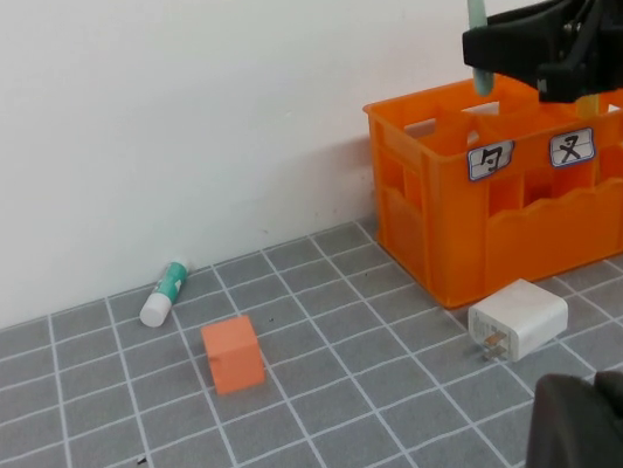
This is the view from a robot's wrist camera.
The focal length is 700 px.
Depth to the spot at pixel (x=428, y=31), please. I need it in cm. 64.4 centimetres
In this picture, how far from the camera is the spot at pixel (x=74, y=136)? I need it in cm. 57.5 centimetres
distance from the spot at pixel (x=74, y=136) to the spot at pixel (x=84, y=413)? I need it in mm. 220 millimetres
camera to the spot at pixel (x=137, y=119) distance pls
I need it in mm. 586 millimetres
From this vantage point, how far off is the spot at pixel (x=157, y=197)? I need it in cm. 62.3 centimetres
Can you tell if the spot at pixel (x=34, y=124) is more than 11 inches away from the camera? yes
